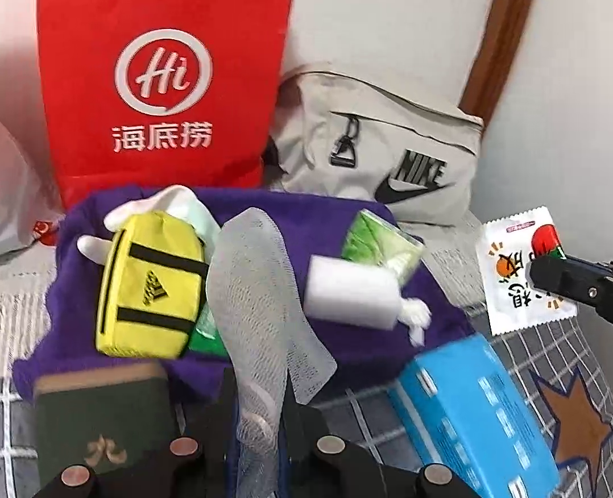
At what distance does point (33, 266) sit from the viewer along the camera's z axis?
25.2 cm

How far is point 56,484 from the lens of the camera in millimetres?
48

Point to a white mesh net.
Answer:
[259, 304]

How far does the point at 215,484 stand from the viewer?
0.207 feet

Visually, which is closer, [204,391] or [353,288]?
[204,391]

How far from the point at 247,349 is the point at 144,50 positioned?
0.273m

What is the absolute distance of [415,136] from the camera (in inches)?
16.58

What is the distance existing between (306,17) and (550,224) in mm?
407

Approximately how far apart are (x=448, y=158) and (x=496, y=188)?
0.291m

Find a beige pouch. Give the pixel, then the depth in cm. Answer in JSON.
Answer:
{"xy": [379, 145], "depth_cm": 40.1}

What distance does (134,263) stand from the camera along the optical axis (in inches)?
8.87

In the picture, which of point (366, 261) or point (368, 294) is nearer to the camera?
point (368, 294)

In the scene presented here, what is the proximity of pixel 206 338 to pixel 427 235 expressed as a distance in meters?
0.350

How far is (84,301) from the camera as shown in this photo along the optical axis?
0.715ft

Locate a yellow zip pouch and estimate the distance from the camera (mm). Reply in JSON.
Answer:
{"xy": [148, 287], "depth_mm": 230}

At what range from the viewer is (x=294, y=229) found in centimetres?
38.2

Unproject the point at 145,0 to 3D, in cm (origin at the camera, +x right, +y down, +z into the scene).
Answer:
(-11.8, -21.0, 21.1)

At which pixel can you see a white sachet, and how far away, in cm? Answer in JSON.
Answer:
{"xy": [519, 268], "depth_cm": 17.0}

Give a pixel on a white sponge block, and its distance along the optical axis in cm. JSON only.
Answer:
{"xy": [353, 293], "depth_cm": 28.7}

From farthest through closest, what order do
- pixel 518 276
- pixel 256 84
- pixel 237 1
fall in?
pixel 256 84
pixel 237 1
pixel 518 276

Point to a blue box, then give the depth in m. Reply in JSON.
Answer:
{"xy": [481, 418], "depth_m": 0.202}

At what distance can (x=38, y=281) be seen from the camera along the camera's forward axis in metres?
0.243

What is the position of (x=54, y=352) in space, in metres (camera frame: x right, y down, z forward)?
(-0.157, 0.062, 0.170)
